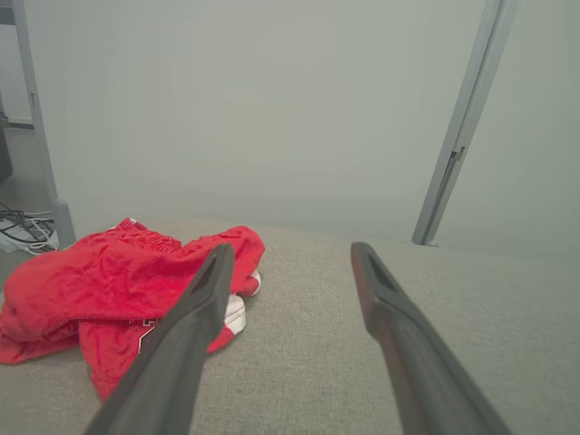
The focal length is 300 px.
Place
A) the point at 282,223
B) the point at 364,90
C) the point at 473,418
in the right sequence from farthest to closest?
the point at 282,223 → the point at 364,90 → the point at 473,418

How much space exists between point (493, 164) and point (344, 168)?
0.38 metres

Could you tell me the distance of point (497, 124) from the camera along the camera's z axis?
27.42 inches

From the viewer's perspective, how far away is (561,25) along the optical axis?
0.60 metres

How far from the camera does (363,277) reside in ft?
0.30

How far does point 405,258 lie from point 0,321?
0.46 metres

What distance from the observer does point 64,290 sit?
23.7cm

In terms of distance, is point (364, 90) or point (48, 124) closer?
point (364, 90)

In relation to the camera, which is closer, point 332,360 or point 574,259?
point 332,360

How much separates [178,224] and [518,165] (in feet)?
2.65

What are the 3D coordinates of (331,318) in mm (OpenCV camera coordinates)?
(43, 102, 305)

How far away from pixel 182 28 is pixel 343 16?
1.121 feet

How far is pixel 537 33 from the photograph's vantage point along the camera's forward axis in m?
0.61

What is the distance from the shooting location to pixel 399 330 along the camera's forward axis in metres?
0.07

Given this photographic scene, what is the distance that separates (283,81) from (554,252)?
34.74 inches

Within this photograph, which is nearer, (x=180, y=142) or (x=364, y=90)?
(x=364, y=90)

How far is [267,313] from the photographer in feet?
1.00

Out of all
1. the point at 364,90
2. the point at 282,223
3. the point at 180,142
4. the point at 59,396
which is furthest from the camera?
the point at 282,223

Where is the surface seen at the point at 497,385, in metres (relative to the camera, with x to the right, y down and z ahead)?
(0.178, 0.145, 0.251)

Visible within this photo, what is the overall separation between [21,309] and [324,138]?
0.63 m

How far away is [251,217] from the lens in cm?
80.4

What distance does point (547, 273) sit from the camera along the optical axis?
1.493 ft

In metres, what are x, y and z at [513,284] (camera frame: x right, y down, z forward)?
(0.311, 0.093, 0.406)
